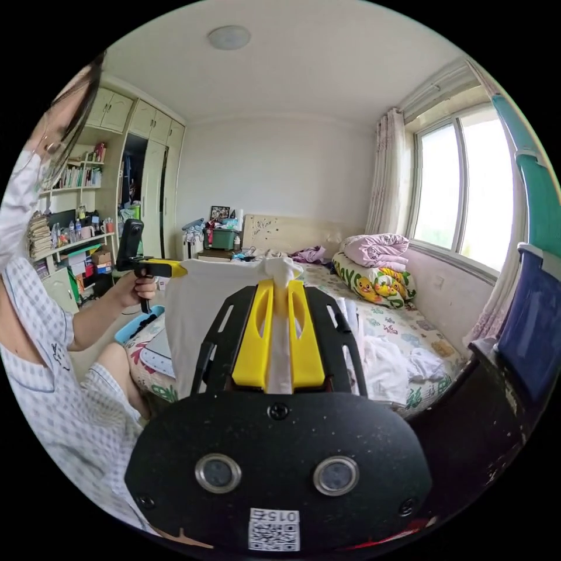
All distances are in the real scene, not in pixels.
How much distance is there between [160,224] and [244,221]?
1.61m

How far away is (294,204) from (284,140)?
1.21 metres

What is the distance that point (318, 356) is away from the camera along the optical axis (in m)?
0.07

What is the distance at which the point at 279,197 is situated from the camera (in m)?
2.62

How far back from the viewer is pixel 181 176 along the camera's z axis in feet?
8.11

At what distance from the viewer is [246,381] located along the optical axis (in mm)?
59

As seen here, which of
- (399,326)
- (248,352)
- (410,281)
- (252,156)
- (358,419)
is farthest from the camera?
(252,156)

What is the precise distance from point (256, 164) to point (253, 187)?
0.43 meters

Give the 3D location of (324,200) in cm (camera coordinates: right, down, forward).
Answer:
(76.8, -150.0, 259.8)

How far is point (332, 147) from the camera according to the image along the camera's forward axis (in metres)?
2.20

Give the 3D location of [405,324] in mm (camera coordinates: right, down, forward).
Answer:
(1030, 318, 1090)

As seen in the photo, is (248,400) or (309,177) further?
(309,177)

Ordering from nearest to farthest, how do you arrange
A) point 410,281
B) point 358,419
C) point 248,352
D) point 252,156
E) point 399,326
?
1. point 358,419
2. point 248,352
3. point 399,326
4. point 410,281
5. point 252,156

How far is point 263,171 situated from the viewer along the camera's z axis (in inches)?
96.45

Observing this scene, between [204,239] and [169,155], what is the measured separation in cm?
186.4

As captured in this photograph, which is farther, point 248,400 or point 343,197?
point 343,197

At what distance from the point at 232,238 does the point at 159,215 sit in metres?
1.51

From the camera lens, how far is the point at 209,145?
2256 mm

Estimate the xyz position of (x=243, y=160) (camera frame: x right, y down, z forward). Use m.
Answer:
(-0.655, -2.219, 2.378)

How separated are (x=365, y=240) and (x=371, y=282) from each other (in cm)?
40.4

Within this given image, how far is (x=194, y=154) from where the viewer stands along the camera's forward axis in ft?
7.59

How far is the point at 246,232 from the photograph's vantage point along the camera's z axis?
280.0 cm

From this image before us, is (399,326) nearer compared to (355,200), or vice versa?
(399,326)
